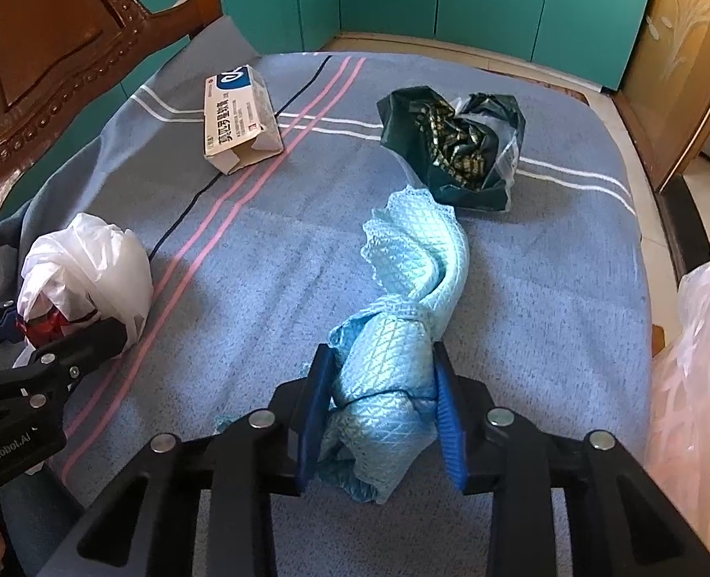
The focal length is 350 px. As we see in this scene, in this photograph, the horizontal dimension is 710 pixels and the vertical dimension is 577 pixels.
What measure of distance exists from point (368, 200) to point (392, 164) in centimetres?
3.3

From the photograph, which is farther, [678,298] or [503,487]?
[678,298]

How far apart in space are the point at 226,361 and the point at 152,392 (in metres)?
0.041

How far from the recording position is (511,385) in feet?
0.395

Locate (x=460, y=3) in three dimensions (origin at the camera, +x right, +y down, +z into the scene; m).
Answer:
(0.387, -1.106, 0.949)

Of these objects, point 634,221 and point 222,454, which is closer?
point 222,454

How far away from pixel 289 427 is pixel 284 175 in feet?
0.505

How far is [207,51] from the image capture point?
0.258 m

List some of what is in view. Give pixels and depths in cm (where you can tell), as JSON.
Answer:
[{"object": "blue cloth", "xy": [404, 295]}, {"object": "dark wrapper", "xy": [455, 143], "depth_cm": 14.0}]

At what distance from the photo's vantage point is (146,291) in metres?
0.145

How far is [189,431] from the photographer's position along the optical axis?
0.400 feet

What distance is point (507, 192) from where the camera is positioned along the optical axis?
5.66 inches

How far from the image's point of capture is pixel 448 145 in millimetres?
140

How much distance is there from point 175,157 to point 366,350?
21.2cm

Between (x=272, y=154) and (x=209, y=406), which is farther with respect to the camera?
(x=272, y=154)

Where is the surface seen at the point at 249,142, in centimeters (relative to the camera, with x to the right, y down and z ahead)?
(-6.5, -8.6, 18.7)

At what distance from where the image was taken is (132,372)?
0.137 m

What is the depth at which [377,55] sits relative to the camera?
0.254 meters
